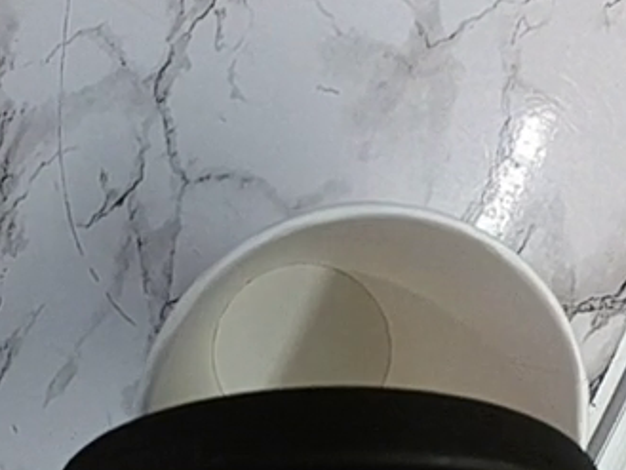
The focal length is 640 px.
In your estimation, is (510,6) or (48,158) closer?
(48,158)

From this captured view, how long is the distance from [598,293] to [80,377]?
197 mm

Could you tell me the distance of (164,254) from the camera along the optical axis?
0.213 metres

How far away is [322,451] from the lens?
0.197 feet

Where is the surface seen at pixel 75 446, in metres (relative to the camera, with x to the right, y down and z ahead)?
(-0.084, 0.073, 0.207)

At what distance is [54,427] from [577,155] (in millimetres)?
219

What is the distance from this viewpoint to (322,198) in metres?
0.221

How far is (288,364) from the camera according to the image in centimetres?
21.5

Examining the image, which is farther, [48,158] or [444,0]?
[444,0]

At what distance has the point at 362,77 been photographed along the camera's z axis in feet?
0.732

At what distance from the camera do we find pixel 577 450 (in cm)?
7.0

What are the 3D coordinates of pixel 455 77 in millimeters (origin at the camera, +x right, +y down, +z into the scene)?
(52, -59, 228)

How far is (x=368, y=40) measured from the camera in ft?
0.733

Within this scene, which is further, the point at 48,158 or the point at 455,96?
the point at 455,96

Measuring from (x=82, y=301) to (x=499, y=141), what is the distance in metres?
0.159

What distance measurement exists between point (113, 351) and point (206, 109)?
8.8cm

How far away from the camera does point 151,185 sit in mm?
212

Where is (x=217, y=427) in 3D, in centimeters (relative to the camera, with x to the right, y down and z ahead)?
(-1.0, 2.0, 6.4)

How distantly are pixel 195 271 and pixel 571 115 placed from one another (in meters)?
0.154

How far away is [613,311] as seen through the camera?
237 millimetres

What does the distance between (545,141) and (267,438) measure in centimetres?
20.3
